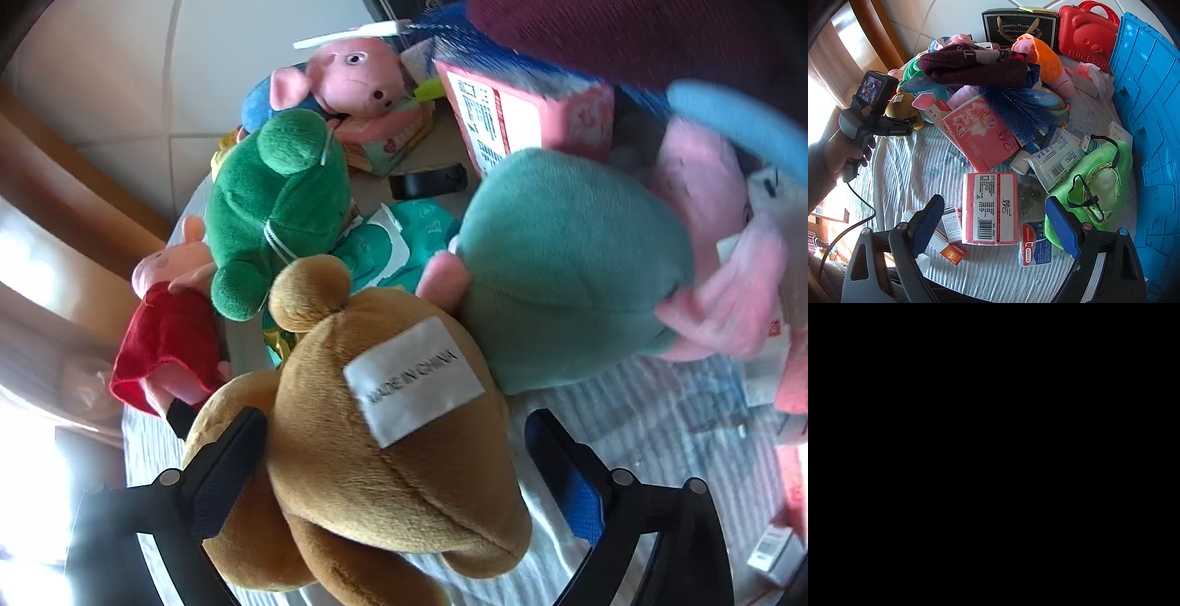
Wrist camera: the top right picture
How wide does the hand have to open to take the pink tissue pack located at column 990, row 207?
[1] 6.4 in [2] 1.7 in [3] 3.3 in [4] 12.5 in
3
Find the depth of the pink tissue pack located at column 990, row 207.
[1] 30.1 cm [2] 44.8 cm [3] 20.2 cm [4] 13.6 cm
3
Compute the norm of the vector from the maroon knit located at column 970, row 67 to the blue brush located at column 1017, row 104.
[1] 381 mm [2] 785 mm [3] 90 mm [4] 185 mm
3
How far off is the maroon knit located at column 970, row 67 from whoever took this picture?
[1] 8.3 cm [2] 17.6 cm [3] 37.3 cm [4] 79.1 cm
2
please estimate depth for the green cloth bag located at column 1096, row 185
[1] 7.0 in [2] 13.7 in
1
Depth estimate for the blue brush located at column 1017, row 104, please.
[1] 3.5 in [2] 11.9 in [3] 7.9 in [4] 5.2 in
3
